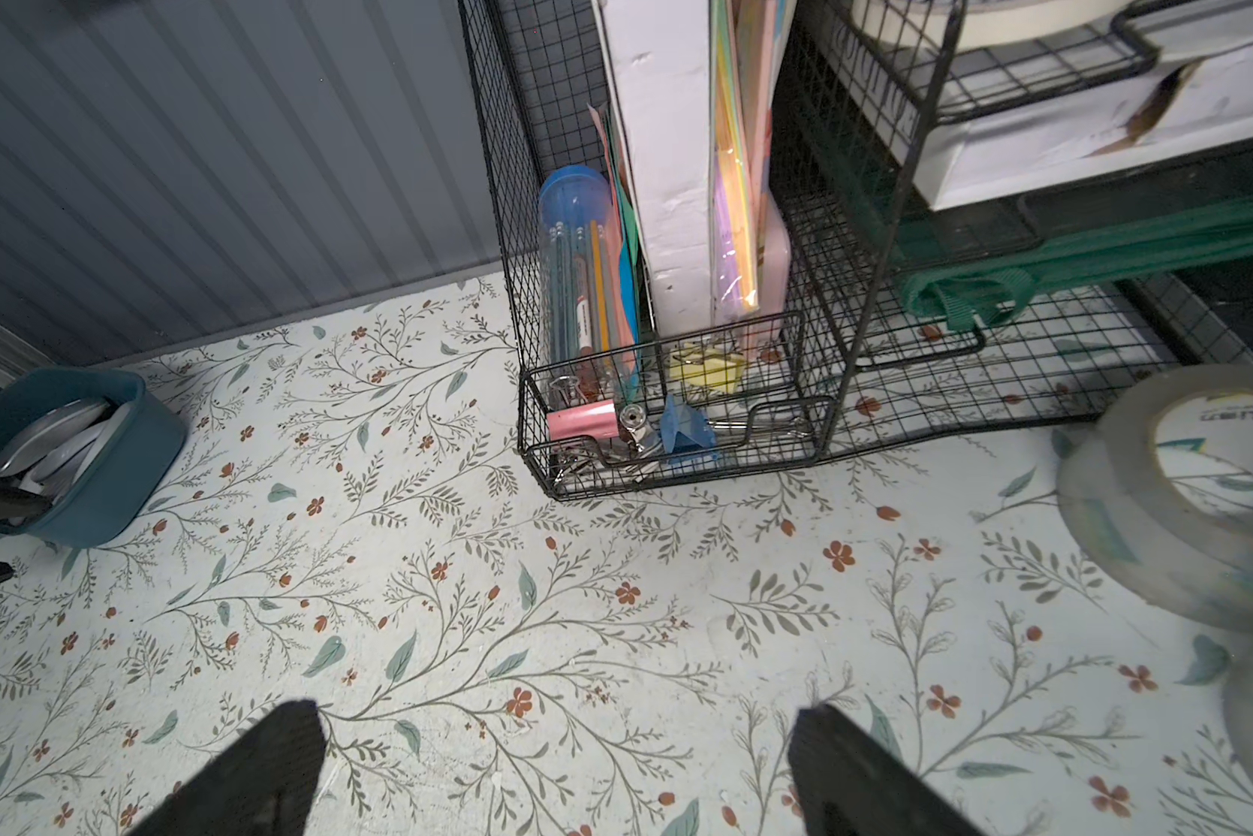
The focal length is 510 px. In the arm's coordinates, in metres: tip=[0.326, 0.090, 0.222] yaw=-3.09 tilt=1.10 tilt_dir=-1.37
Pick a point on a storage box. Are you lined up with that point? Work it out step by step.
Storage box: pixel (1115, 114)
Spot straight below the gripper: (673, 792)
Error right in the picture ≈ 0.217 m
Error up in the picture ≈ 0.207 m
Picture right, in the arm's axes = (cos(yaw), sin(yaw)) = (cos(-3.09), sin(-3.09)) = (-0.999, -0.052)
Picture up, in the arm's axes = (-sin(yaw), cos(yaw)) = (0.052, -0.999)
Move = error right × picture right + error up × picture up = 0.217 × (-0.999, -0.052) + 0.207 × (0.052, -0.999) = (-0.206, -0.218) m
New position = tip + move = (0.326, 0.090) + (-0.206, -0.218) = (0.120, -0.128) m
Distance to move = √((-0.206)² + (-0.218)²) = 0.300 m
Lined up (within 0.02 m)? 0.300 ≥ 0.02, so no
